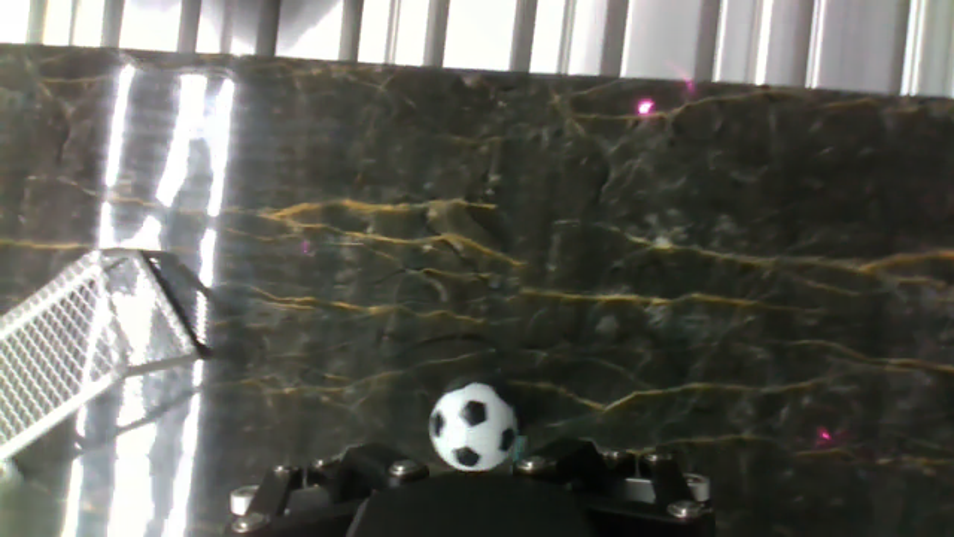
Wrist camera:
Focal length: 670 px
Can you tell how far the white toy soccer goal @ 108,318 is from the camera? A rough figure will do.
27 centimetres.
